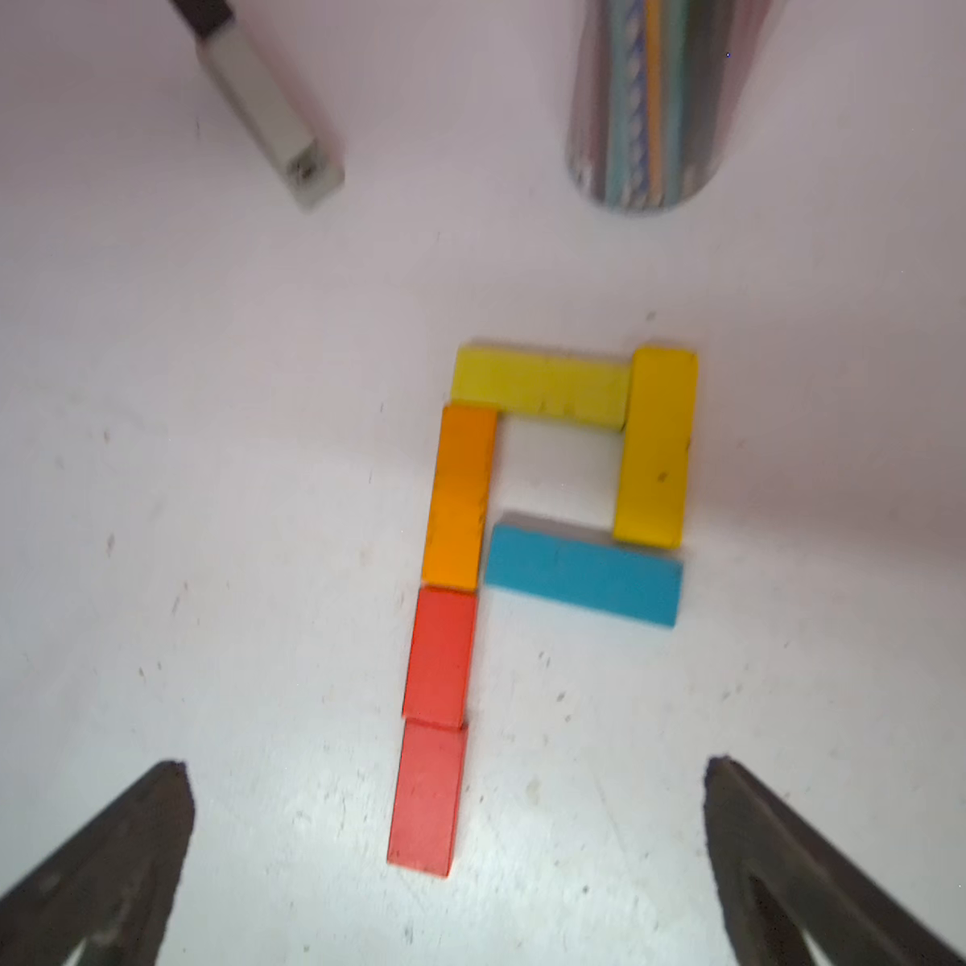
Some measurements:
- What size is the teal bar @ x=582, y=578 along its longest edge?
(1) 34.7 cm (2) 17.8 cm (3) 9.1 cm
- 3
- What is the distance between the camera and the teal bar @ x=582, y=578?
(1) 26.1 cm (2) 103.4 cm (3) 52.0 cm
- 1
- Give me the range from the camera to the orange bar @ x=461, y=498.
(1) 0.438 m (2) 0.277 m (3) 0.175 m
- 2
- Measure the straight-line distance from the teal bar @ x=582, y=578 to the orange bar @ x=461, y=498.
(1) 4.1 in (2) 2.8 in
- 2
